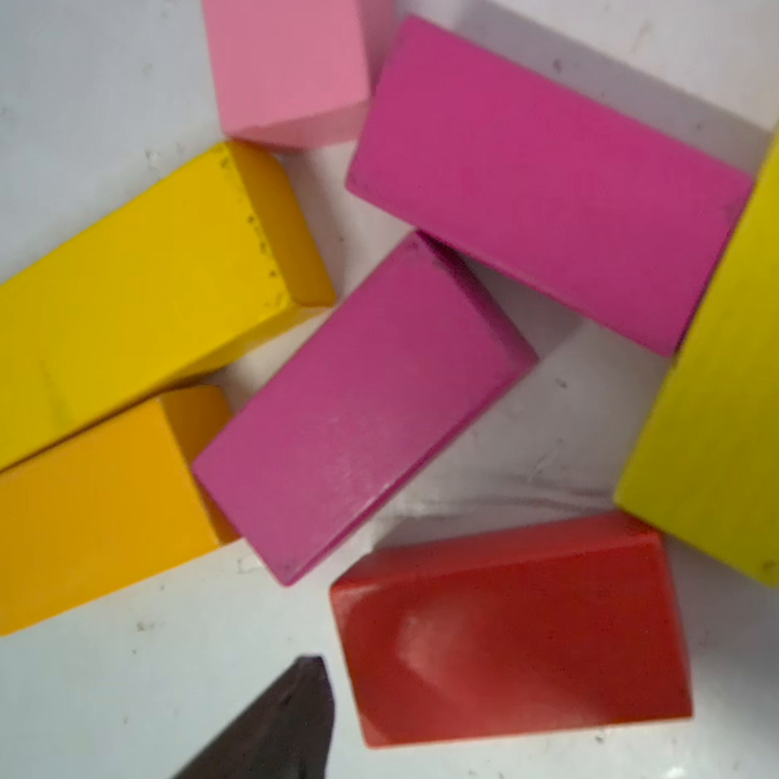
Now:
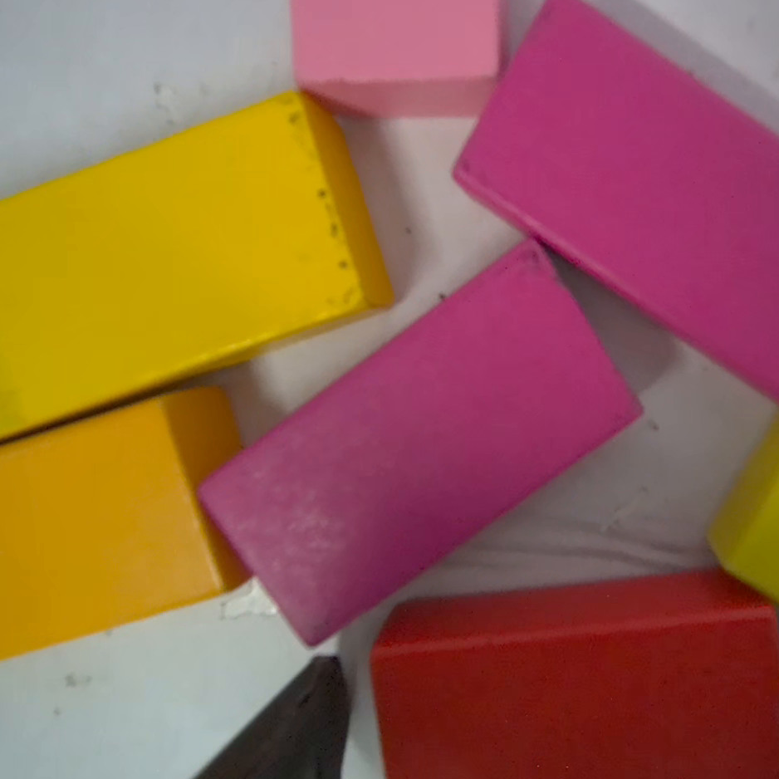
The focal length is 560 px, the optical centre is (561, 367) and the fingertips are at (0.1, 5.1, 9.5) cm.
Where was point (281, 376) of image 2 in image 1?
[257, 371]
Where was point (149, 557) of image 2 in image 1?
[167, 522]
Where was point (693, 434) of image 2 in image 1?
[596, 388]
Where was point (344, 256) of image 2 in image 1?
[272, 267]
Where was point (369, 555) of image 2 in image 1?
[322, 509]
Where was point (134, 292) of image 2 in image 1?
[132, 315]
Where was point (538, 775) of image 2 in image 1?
[475, 689]
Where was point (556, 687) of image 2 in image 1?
[480, 613]
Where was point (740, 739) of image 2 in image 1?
[643, 654]
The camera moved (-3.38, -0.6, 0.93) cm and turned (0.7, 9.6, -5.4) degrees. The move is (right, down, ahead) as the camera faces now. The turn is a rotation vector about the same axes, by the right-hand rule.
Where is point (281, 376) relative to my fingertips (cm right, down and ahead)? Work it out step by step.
Same point in image 1: (257, 371)
Lens distortion: small
With the camera's turn undone = (257, 371) rotated by (-0.7, -9.6, 5.4) degrees = (123, 342)
Disparity in x = 123 - 281 = -158 px
Pixels from centre = 123 - 561 = -438 px
Depth = (focal length * move right - pixels from centre * move ahead) / disparity = (560 * (-3.38) - (-438) * 0.93) / (-158) = (-1892.8 - (-407.34)) / (-158) = -1485.46 / (-158) = 9.4 cm
Right of the camera = (x - centre x) * depth / focal length = (281 - 561) * 9.4 / 560 = -4.7 cm
Down from the camera = (y - centre y) * depth / focal length = (376 - 367) * 9.4 / 560 = 0.2 cm
Offset = (right, down, depth) - fingertips = (-4.7, 0.2, 9.4) - (0.1, 5.1, 9.5) = (-4.8, -4.9, -0.1) cm
Between the fingers? no
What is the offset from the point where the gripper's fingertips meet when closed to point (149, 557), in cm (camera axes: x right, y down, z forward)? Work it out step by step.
Same point in image 1: (167, 522)
Lens distortion: small
With the camera's turn undone = (167, 522) rotated by (-0.7, -9.6, 5.4) degrees = (-12, 505)
Disparity in x = -12 - 149 = -161 px
Pixels from centre = -12 - 561 = -573 px
Depth = (focal length * move right - pixels from centre * move ahead) / disparity = (560 * (-3.38) - (-573) * 0.93) / (-161) = (-1892.8 - (-532.89)) / (-161) = -1359.91 / (-161) = 8.4 cm
Right of the camera: about -6.2 cm
Down from the camera: about 2.7 cm
Offset = (right, down, depth) - fingertips = (-6.2, 2.7, 8.4) - (0.1, 5.1, 9.5) = (-6.3, -2.4, -1.1) cm
Between the fingers? no
